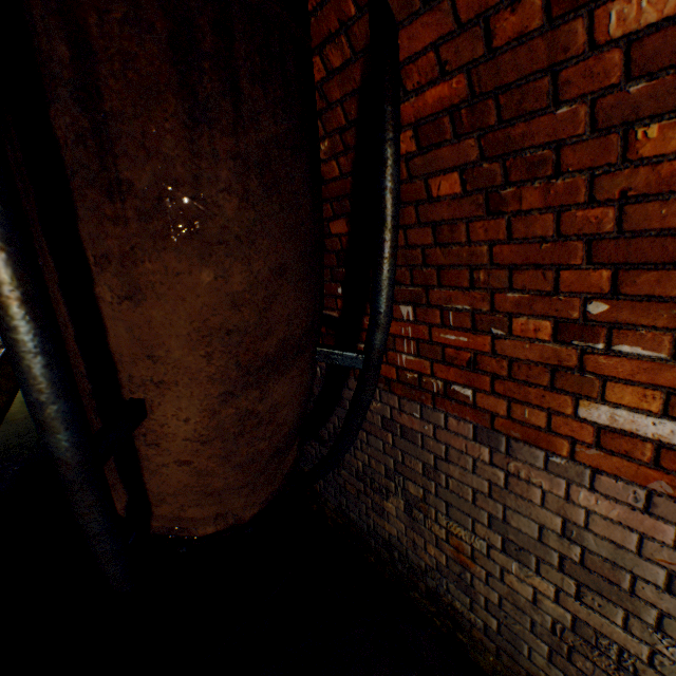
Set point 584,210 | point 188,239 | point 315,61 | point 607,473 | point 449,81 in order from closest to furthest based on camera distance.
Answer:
point 188,239
point 584,210
point 449,81
point 607,473
point 315,61

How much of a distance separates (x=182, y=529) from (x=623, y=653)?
6.26ft

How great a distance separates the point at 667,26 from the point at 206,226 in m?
1.15

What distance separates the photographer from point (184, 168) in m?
0.86

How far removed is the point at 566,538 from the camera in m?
1.39

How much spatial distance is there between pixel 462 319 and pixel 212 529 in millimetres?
1553

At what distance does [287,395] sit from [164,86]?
102cm

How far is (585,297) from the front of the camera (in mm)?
1101

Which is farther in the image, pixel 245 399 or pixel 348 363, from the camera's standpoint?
pixel 348 363

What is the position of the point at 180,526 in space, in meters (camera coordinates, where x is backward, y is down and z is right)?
(-1.59, 0.89, -0.75)

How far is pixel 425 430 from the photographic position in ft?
6.12

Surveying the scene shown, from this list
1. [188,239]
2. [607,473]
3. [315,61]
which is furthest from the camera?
[315,61]

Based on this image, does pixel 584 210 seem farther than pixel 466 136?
No

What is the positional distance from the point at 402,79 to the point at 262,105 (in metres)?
0.56

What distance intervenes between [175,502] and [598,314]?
1.78 meters

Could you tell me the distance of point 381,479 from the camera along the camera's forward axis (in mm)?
2297

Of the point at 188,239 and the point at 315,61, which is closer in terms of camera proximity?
the point at 188,239

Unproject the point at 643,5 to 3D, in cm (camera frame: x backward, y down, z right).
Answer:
(-74, -73, 67)

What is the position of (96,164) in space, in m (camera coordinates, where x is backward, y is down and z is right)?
(-0.83, -0.43, -0.59)

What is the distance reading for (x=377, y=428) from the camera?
7.20 feet

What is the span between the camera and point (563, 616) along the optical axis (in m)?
1.49

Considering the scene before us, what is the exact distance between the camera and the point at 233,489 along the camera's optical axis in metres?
1.52

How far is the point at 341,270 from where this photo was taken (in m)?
2.01
